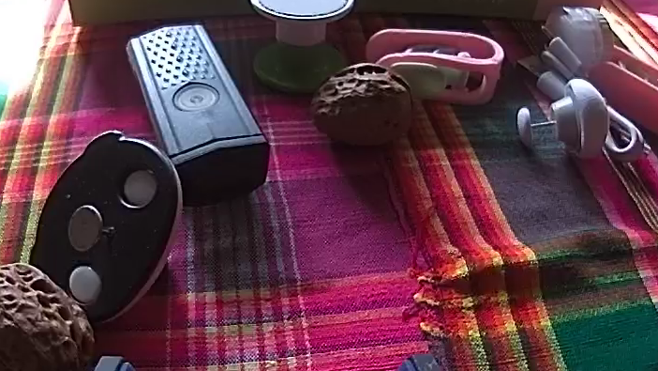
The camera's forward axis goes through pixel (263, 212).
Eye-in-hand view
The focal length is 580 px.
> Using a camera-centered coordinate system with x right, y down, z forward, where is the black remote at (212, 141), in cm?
(-1.4, -2.1, 14.7)
